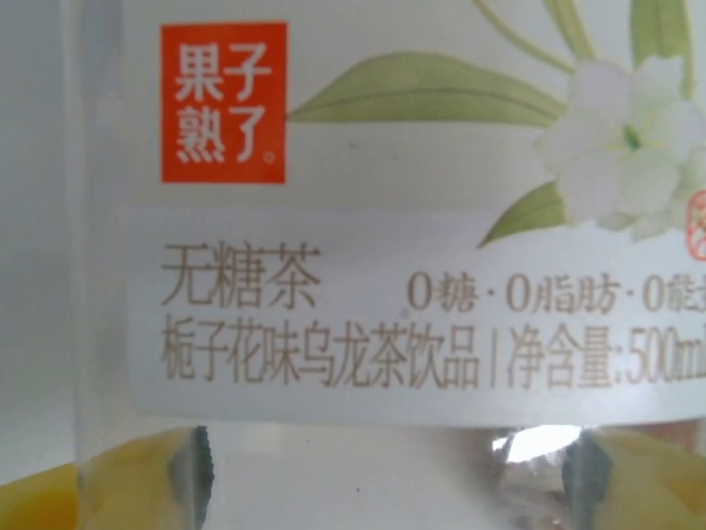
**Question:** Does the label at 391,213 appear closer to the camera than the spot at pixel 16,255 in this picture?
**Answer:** Yep.

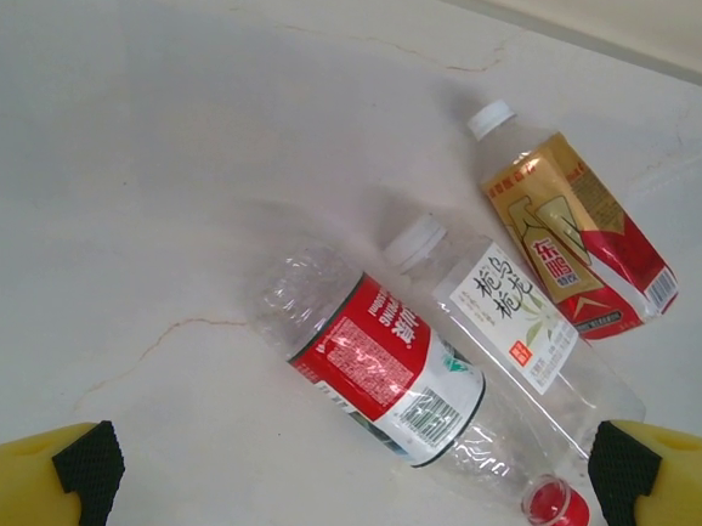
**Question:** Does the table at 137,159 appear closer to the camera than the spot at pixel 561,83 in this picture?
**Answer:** Yep.

